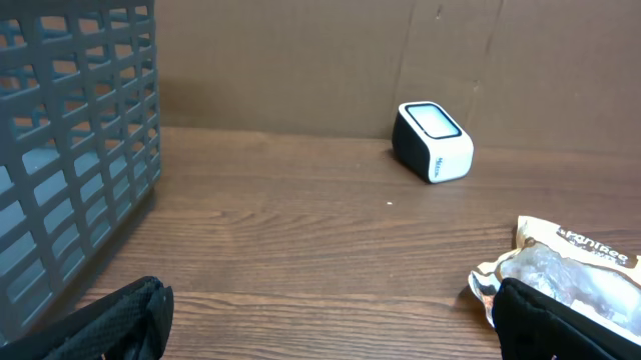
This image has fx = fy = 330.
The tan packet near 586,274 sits 13.4 in from the gripper's fingertips.
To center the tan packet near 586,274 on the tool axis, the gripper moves 10.1 in right and 5.8 in down.
